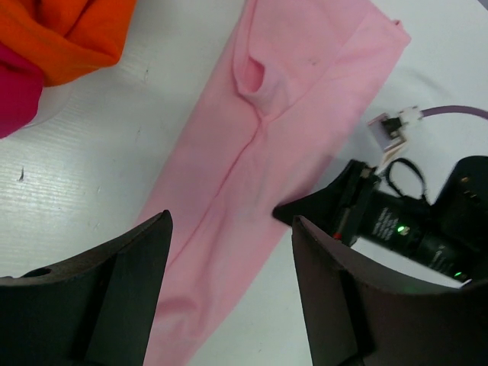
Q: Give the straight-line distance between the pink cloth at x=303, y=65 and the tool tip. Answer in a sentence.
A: Distance is 26.2 centimeters.
